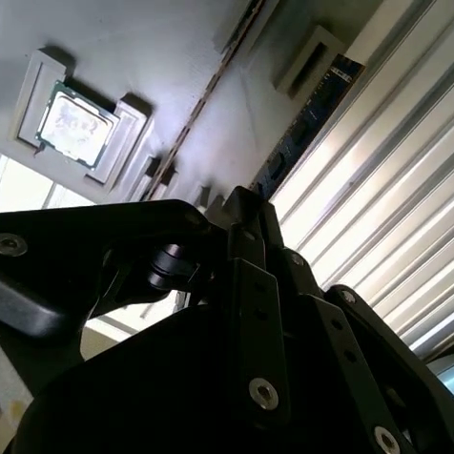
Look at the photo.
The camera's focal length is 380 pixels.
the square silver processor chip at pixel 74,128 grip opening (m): 0.036
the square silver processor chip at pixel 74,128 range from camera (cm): 21.0
